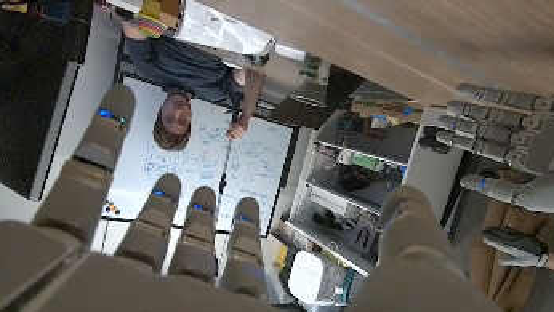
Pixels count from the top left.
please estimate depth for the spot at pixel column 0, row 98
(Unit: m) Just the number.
0.81
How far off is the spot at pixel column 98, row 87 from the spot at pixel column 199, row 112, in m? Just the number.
0.66
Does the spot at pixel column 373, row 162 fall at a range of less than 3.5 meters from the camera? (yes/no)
Yes.
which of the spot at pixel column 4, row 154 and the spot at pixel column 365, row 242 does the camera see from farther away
spot at pixel column 365, row 242
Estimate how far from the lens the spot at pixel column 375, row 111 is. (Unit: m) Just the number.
2.18
